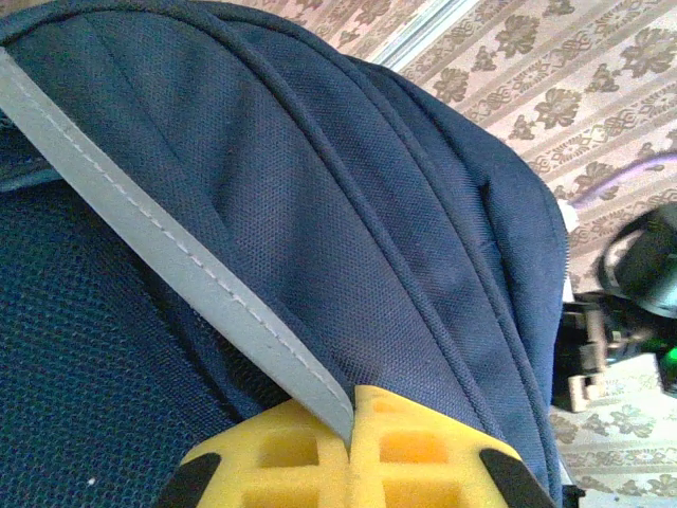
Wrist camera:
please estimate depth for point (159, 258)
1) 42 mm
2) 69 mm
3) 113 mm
2
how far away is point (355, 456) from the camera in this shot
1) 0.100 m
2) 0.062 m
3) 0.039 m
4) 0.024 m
2
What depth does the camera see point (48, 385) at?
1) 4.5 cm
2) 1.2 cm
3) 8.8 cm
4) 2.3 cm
3
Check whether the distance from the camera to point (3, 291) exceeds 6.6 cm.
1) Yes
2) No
1
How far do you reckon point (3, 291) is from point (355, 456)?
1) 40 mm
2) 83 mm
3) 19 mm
2
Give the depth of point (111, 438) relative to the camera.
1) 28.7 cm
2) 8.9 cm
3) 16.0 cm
2
